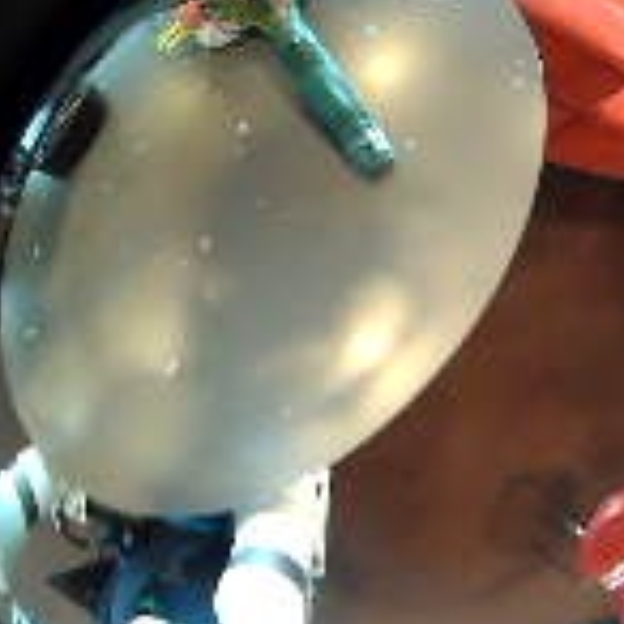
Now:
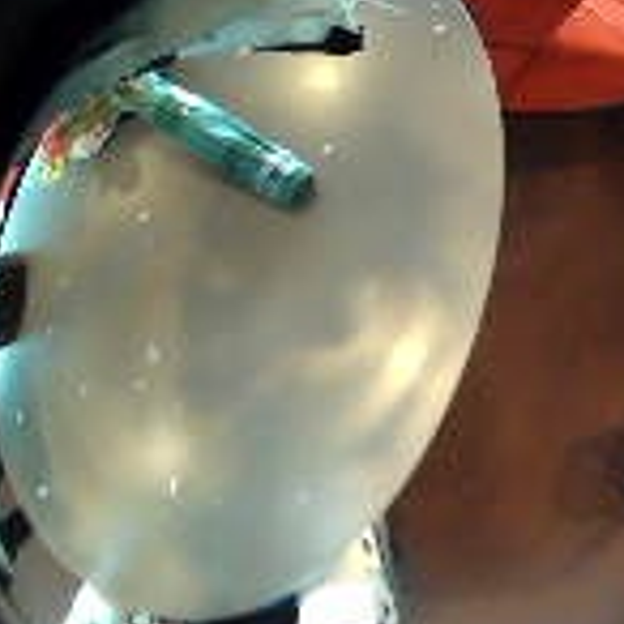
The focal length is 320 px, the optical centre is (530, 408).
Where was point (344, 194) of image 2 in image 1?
[412, 184]
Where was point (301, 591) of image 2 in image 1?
[240, 513]
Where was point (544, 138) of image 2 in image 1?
[566, 193]
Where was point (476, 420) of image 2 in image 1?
[432, 429]
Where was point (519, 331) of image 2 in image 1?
[493, 356]
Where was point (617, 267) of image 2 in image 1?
[595, 323]
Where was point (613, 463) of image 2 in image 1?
[550, 503]
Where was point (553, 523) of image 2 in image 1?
[480, 548]
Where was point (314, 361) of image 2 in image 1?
[339, 305]
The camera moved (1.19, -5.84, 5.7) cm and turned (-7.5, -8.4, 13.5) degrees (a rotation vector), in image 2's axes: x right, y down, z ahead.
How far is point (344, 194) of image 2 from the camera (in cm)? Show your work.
Match in image 1: (412, 184)
Lens distortion: too large to triangulate
Depth ≈ 21.2 cm
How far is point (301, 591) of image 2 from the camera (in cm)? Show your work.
Match in image 1: (240, 513)
Lens distortion: too large to triangulate
Depth ≈ 29.2 cm
